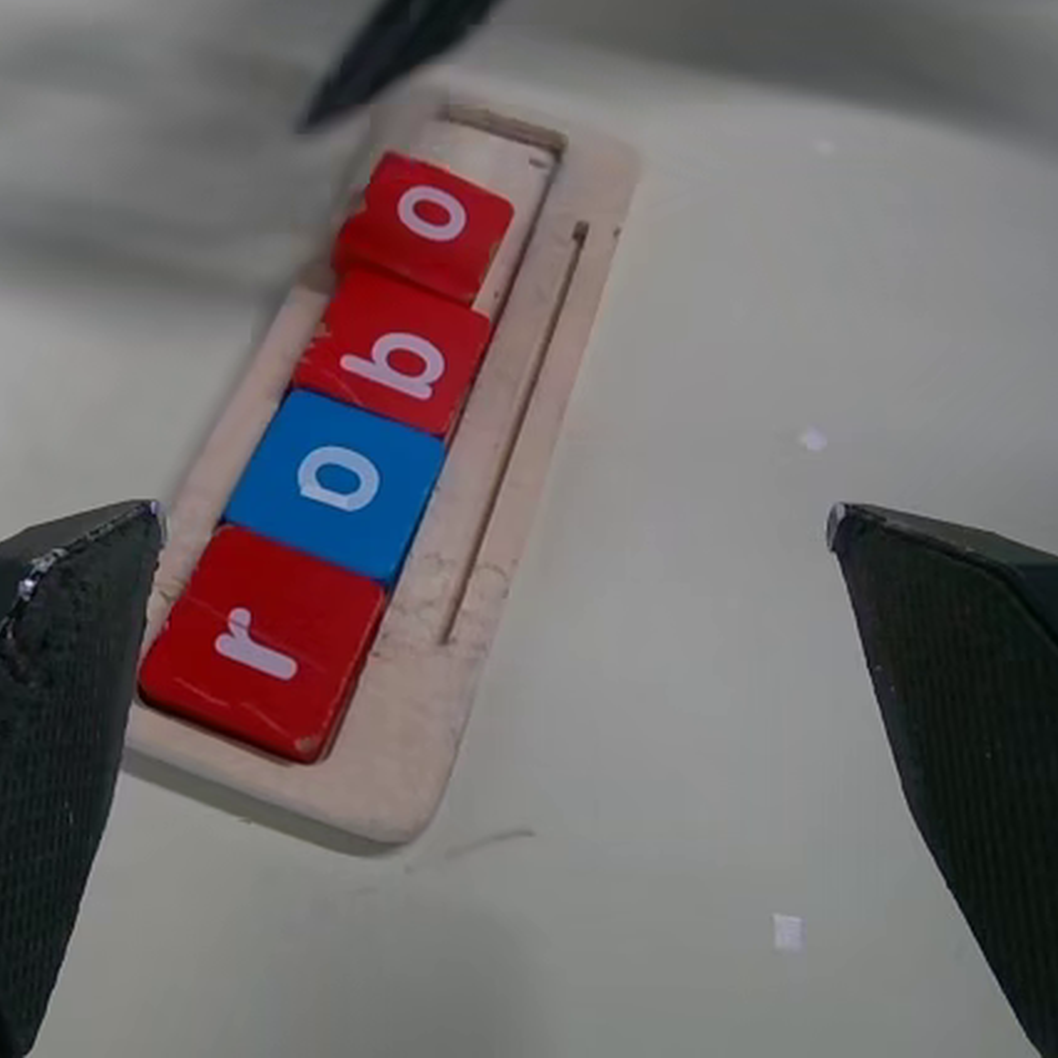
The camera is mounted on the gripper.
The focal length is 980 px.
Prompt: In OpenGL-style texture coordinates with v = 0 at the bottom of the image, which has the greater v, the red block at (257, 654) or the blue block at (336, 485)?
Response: the blue block

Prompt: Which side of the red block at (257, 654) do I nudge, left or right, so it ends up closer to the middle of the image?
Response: left

